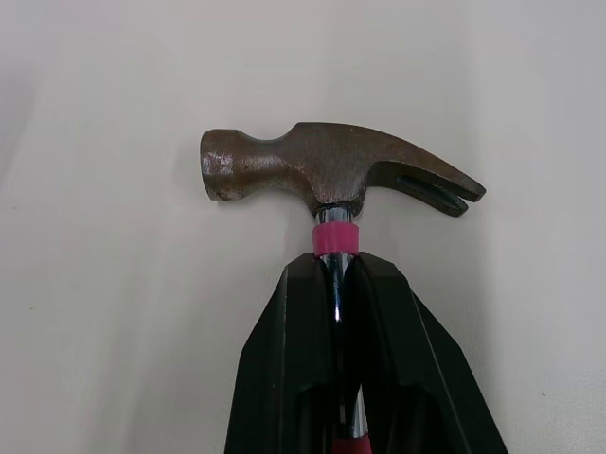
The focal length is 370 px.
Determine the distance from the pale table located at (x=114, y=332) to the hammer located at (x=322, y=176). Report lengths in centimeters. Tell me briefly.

It's about 6.8 cm.

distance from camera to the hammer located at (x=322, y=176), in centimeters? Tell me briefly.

About 9.8 cm.

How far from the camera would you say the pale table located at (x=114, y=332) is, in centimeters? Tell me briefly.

Close to 9.7 cm.

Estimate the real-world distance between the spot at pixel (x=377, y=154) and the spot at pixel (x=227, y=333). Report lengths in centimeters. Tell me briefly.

Somewhere around 6.1 cm.

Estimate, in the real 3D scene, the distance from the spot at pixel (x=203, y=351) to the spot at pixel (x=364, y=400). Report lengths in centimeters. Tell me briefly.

I get 4.2 cm.

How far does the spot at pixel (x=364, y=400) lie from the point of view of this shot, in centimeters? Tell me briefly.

Close to 8.0 cm.

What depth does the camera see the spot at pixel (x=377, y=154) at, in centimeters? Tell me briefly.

About 9.9 cm from the camera.

